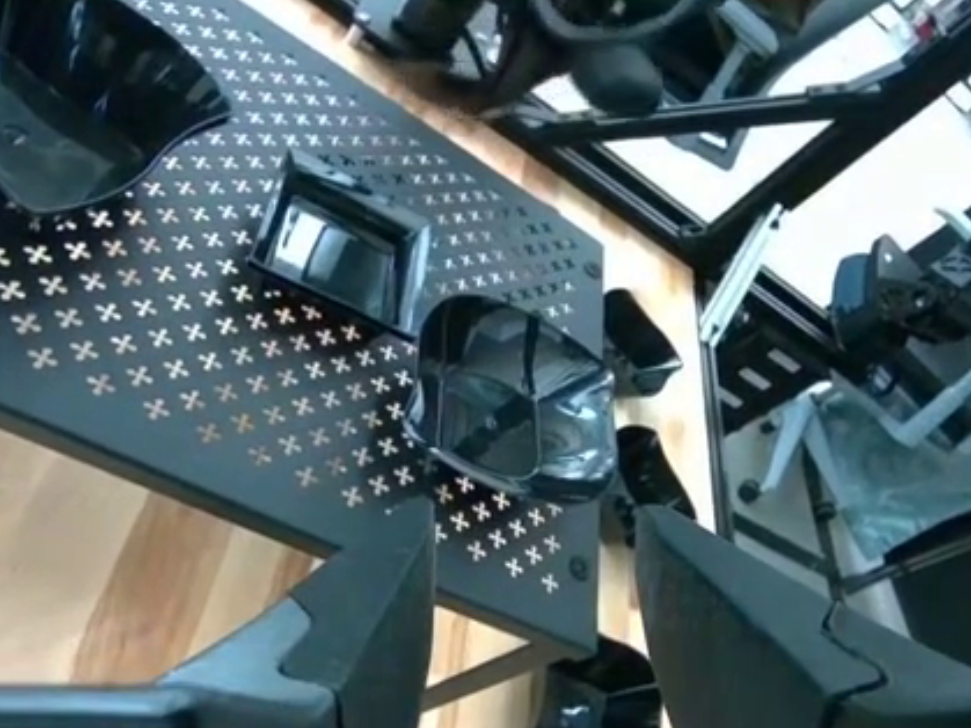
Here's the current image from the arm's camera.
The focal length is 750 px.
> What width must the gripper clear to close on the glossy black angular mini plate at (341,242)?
6.1 cm
